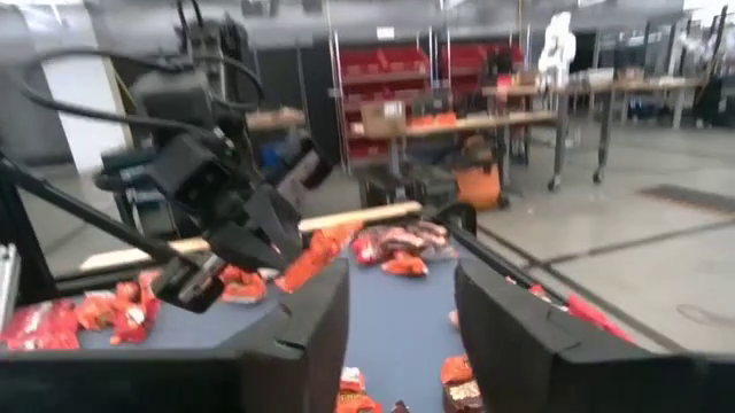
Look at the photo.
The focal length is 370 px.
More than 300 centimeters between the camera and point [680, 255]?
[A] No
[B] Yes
[A]
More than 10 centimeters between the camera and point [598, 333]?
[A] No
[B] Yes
[A]
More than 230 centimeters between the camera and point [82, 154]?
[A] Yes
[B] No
[A]
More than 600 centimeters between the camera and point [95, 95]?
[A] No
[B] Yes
[A]
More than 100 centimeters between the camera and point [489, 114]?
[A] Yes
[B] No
[A]
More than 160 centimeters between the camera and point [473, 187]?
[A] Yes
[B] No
[A]
